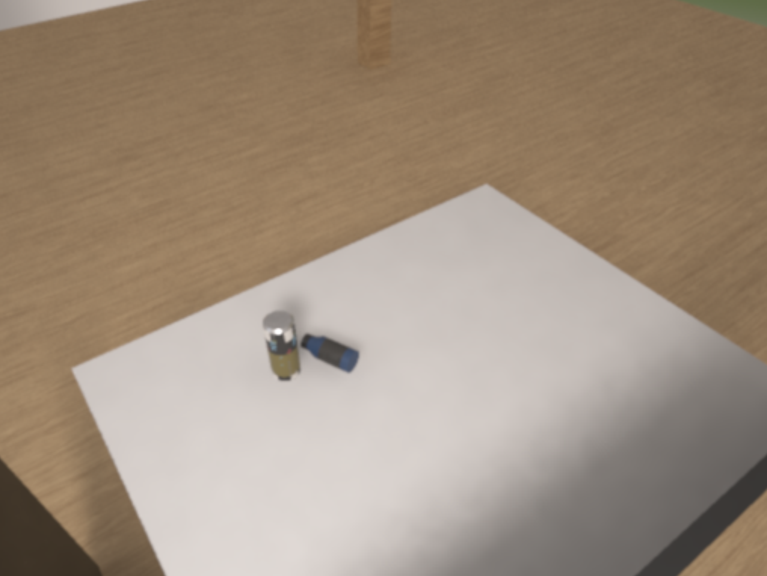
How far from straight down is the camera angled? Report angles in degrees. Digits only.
47
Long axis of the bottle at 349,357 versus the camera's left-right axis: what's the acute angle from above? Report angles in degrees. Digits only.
29
